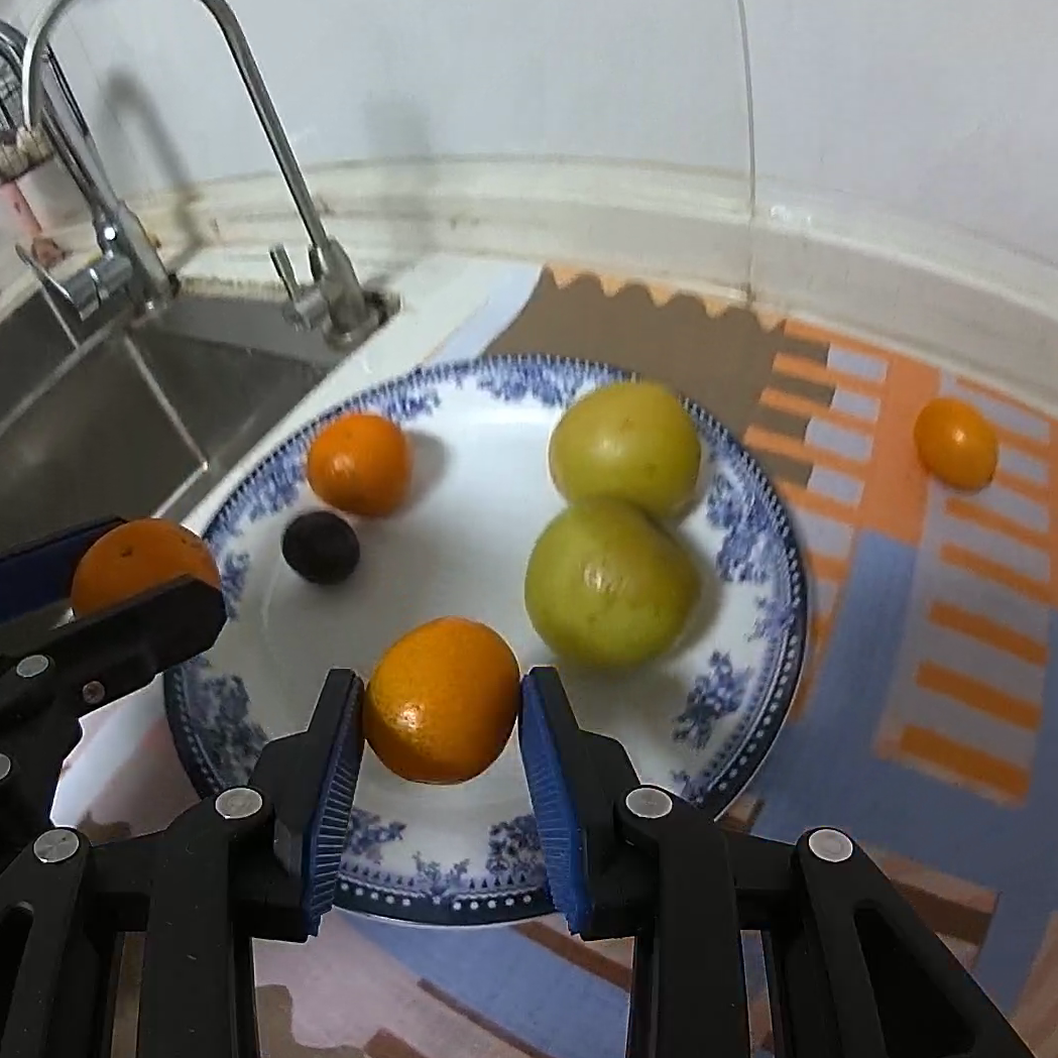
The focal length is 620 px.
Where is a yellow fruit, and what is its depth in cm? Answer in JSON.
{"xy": [445, 691], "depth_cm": 11.2}
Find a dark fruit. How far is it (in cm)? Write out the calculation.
Location: (317, 546)
Edge pixels: (293, 520), (349, 575)
Size in the image = sqrt((349 - 293)^2 + (575 - 520)^2) = 78 px
True size ≈ 2.8 cm
Distance = focal length * true size / size in the image = 620 * 2.8 / 78 = 22.3 cm
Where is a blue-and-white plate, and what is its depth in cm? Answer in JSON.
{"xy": [451, 855], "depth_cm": 14.5}
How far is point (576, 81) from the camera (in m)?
0.255
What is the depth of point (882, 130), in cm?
18.0
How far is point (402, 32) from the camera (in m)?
0.278
